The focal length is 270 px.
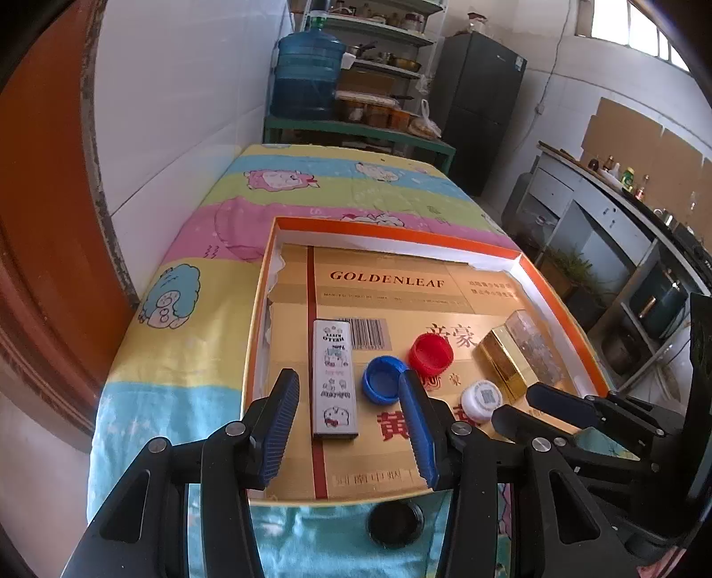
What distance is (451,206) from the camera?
0.44m

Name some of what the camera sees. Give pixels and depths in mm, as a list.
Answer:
- white cartoon-print case (334, 378): 155 mm
- black cap (395, 523): 105 mm
- blue cap (383, 380): 168 mm
- floral box (536, 345): 198 mm
- white QR-code cap (482, 400): 160 mm
- red cap (430, 355): 189 mm

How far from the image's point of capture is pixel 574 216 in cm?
100.5

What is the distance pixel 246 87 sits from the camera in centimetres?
45.1

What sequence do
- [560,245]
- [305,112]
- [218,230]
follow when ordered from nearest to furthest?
[218,230]
[305,112]
[560,245]

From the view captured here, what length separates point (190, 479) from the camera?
0.06 meters

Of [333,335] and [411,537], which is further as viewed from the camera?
[333,335]

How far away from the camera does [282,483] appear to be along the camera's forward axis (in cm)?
11.7

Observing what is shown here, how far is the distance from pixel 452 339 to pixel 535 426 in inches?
4.14

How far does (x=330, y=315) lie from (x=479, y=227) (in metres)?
0.34

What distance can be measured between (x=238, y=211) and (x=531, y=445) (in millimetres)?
338

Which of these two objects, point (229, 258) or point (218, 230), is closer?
point (229, 258)

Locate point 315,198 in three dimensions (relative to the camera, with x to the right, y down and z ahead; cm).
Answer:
(-4.8, -14.4, 35.4)

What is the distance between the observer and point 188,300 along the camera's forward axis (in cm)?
19.1

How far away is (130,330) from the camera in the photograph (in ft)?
0.53

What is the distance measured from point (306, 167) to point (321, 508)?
0.49 m

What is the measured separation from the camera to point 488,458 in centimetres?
6.1

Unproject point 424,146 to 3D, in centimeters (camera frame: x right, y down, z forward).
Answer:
(30.9, -66.1, 98.4)
